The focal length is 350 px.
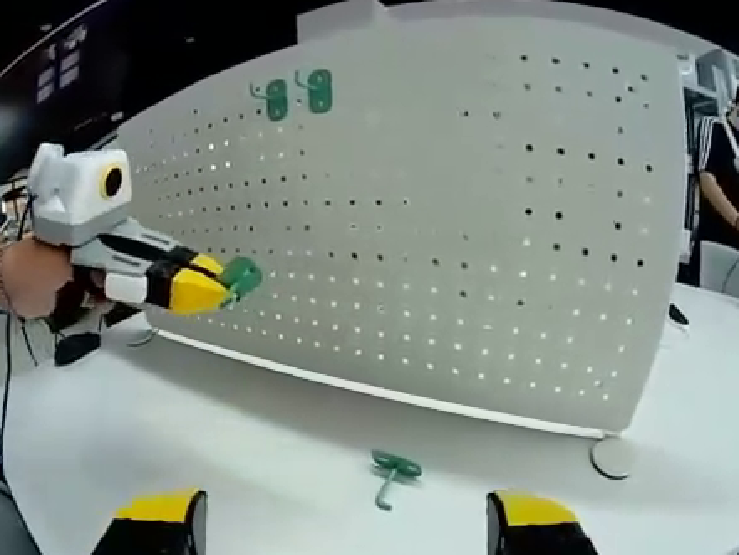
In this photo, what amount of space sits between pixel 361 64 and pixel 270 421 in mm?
358

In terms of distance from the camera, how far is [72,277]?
19.6 centimetres

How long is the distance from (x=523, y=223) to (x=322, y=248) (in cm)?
19.2

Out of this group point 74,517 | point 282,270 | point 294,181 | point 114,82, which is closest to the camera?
point 74,517

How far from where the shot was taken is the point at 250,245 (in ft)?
1.283

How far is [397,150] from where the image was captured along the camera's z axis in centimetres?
29.4

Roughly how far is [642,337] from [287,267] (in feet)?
1.190

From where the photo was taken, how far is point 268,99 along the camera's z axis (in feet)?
1.071

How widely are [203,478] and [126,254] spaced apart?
0.659 feet

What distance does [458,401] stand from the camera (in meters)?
0.336

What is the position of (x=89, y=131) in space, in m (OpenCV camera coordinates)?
(-0.582, -0.346, 0.539)

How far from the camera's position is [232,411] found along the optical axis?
0.344m

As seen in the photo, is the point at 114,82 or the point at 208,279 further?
the point at 114,82

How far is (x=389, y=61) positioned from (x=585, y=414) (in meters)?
0.372

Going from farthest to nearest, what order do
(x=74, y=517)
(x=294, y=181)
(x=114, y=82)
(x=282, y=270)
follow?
(x=114, y=82), (x=282, y=270), (x=294, y=181), (x=74, y=517)

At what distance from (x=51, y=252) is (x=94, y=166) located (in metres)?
0.073

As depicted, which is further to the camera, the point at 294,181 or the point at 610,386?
the point at 294,181

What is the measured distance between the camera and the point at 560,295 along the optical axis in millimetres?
270

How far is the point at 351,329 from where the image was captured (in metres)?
0.366

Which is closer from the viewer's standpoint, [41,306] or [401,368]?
[41,306]

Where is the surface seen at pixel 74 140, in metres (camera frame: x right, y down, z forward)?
(-0.639, -0.344, 0.545)

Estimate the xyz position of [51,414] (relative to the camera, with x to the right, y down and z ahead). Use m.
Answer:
(-0.420, 0.164, 0.298)

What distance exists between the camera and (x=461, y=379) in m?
0.329
